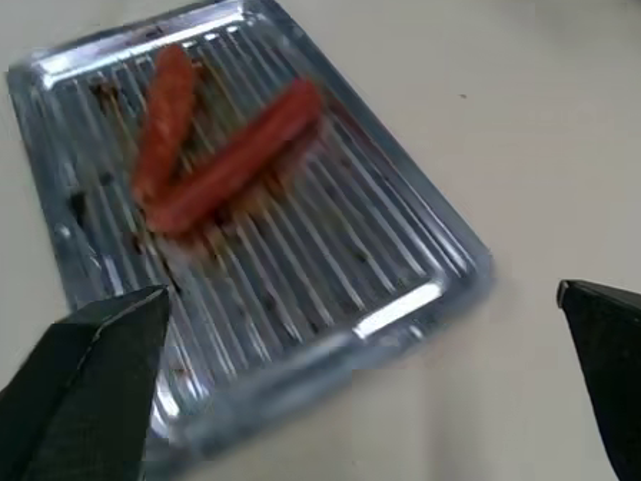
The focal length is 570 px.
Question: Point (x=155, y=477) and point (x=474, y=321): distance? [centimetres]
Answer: 11.8cm or so.

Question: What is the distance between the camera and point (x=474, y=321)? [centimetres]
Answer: Maybe 20.1cm.

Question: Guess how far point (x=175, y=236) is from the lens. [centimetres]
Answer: 22.5cm from the camera.

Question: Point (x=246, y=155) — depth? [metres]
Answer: Around 0.235m.

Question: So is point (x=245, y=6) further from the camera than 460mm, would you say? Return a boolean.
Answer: false

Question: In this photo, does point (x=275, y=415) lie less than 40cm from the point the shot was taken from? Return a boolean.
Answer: true

